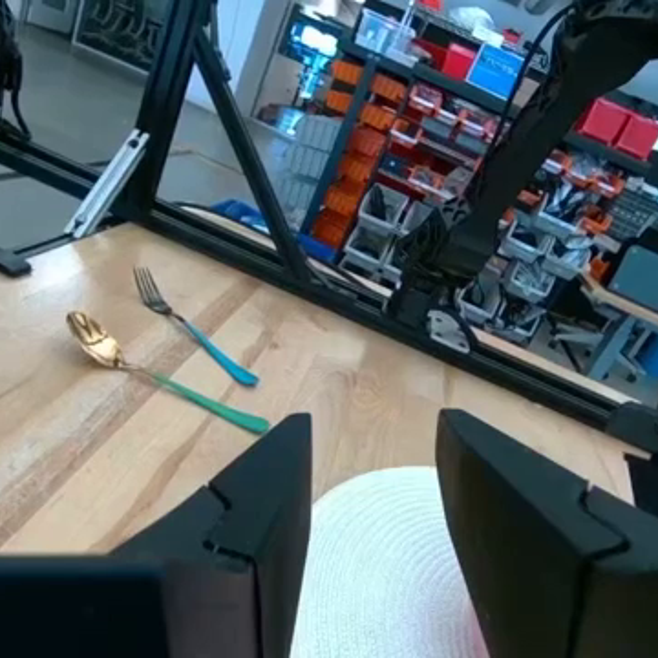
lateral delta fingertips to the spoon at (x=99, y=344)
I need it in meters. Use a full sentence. The arm's lateral step to align the jaws with the spoon at (x=99, y=344) is 0.170 m left.
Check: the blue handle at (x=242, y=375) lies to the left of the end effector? yes
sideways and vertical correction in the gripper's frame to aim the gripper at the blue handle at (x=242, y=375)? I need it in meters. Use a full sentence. In the end effector's frame, pointing the fingers straight at the blue handle at (x=242, y=375) calls for a shift of 0.074 m left and 0.156 m down.
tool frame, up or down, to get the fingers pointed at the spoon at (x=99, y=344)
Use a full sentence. For pointing at the spoon at (x=99, y=344), the required vertical shift in the gripper frame is down.
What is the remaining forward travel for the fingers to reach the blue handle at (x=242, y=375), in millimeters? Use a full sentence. For the fingertips to be even with the blue handle at (x=242, y=375), the arm must advance 362 mm.
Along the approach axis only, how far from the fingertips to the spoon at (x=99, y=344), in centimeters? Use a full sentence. In the pointing direction, the distance still to close between the jaws and the spoon at (x=99, y=344) is 30.6 cm.
